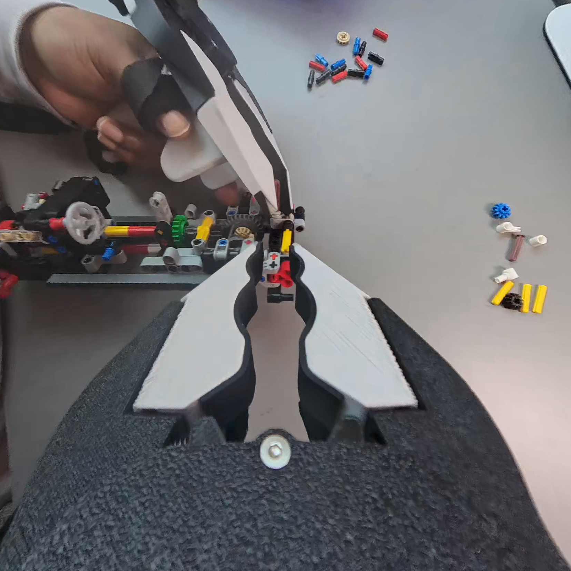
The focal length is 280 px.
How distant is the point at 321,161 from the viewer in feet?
0.814

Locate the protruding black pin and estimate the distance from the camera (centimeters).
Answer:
(281, 297), 15.9 centimeters

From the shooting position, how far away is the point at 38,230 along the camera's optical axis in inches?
5.96

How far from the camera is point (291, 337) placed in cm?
22.5

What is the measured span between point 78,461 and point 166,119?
0.519 feet

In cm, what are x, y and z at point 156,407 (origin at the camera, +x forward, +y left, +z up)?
(6.4, 3.0, -2.8)

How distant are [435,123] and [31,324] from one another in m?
0.393

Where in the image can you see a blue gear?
(500,210)

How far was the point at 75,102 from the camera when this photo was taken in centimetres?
17.6

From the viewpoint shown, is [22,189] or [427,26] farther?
[427,26]

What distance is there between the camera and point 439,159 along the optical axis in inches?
9.84

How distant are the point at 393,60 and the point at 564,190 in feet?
0.644

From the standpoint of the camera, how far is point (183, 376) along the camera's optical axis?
0.070 metres

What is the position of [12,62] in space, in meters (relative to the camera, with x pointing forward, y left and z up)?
(0.165, 0.173, 0.142)

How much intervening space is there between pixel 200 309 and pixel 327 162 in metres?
0.209

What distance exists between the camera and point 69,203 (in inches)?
6.08

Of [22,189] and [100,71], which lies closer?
[100,71]

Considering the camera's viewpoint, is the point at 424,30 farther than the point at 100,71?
Yes

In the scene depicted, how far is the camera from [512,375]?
0.224 m

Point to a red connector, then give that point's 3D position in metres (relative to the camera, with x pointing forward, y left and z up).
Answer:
(279, 275), at (0.149, 0.004, 0.006)
